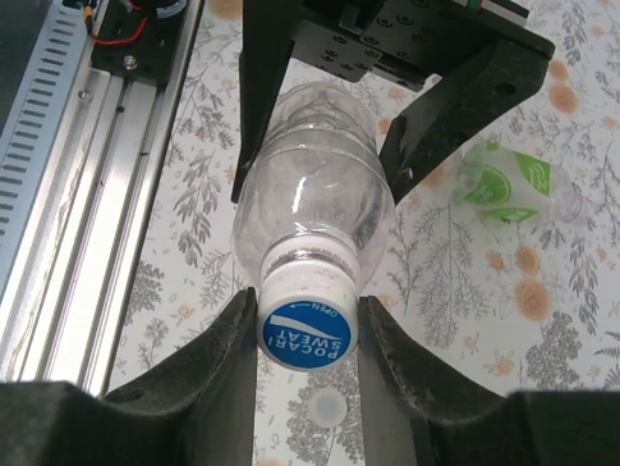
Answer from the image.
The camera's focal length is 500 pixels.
* **camera range to the point at (528, 86):** 17.3 centimetres
* **lens-to-point at (334, 289) distance:** 13.8 centimetres
* **the point at (93, 295) depth from viewpoint:** 40.5 centimetres
